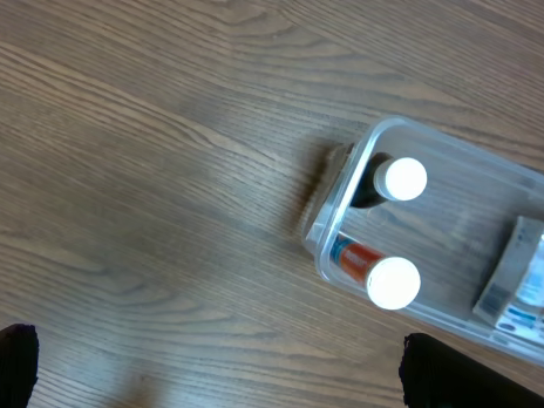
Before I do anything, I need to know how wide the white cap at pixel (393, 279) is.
Approximately 3.4 centimetres.
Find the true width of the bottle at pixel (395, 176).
Approximately 3.2 centimetres.
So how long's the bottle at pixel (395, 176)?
Approximately 4.6 centimetres.
